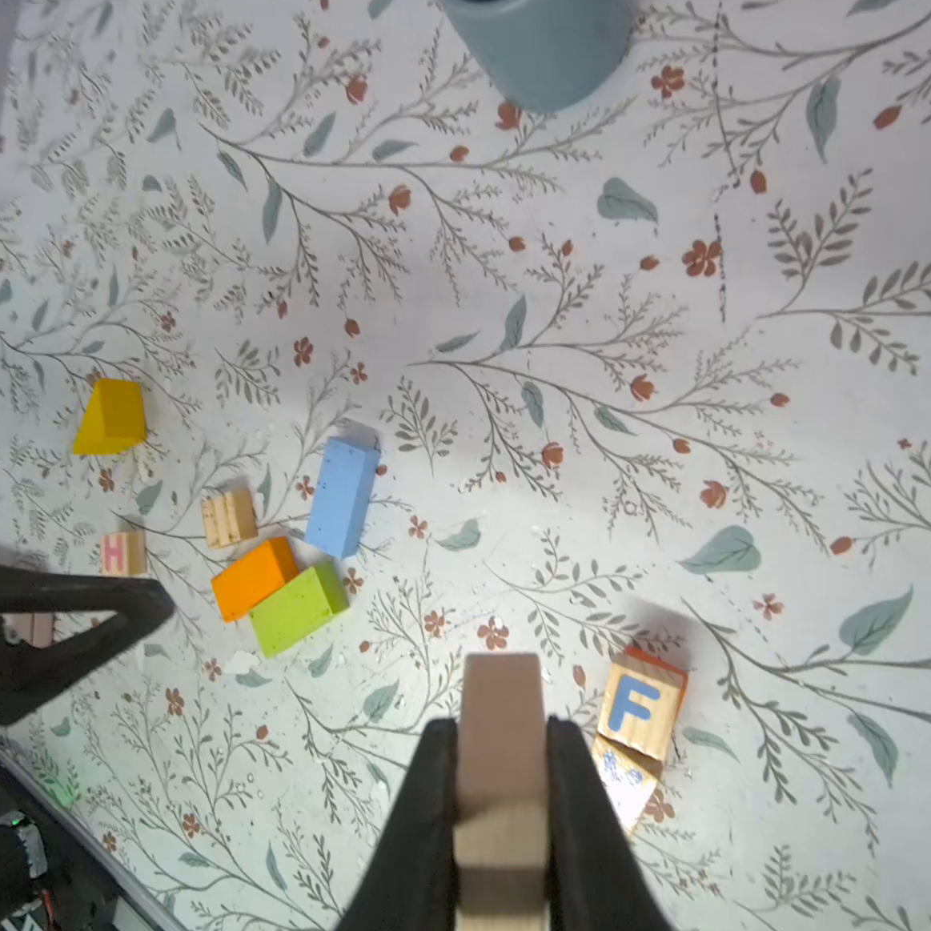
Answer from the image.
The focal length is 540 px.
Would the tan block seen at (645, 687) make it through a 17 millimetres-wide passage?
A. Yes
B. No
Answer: B
